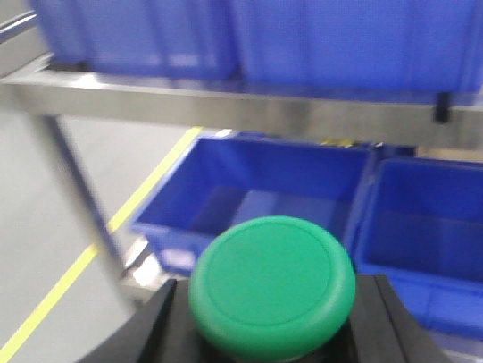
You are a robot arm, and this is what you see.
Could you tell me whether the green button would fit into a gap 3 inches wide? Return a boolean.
true
